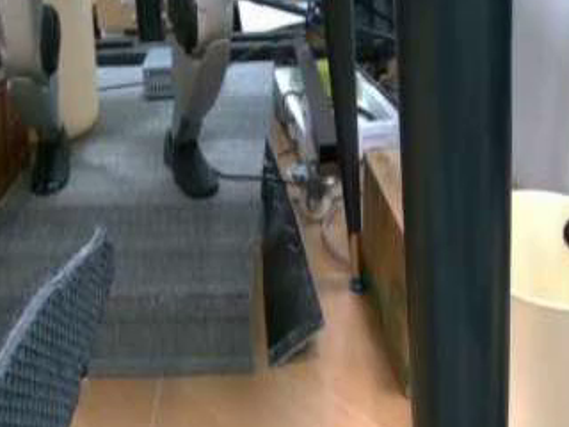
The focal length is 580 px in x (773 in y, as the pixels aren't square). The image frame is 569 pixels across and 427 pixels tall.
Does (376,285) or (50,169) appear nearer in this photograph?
(376,285)

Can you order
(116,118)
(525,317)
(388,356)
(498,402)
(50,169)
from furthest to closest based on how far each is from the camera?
(116,118) → (50,169) → (388,356) → (525,317) → (498,402)

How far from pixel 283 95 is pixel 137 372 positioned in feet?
2.92

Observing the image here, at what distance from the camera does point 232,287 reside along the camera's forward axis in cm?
91.9

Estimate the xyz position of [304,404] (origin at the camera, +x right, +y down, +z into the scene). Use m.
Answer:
(0.032, 0.223, 0.888)

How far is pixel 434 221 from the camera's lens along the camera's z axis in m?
0.26

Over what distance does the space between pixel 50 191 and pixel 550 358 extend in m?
0.96

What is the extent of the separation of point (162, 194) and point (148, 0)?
2.815 feet

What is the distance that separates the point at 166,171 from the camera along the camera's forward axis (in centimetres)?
123.2

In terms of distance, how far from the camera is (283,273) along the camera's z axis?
105.6 cm

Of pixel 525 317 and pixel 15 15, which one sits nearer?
pixel 525 317

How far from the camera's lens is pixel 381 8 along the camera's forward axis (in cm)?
202.5

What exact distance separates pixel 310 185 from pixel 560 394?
0.70 m

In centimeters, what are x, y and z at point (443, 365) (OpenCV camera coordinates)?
(7.7, 5.5, 27.4)

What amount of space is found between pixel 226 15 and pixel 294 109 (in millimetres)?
648

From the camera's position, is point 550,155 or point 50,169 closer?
point 550,155

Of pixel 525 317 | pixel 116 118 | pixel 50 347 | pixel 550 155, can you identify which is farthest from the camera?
pixel 116 118

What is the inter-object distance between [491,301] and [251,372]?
0.71 meters

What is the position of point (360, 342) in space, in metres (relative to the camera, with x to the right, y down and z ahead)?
(0.131, 0.167, 0.988)

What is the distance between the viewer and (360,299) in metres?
1.08

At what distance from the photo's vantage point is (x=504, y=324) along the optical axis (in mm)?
271

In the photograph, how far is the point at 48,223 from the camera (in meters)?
1.08

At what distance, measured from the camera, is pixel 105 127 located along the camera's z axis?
1421 mm
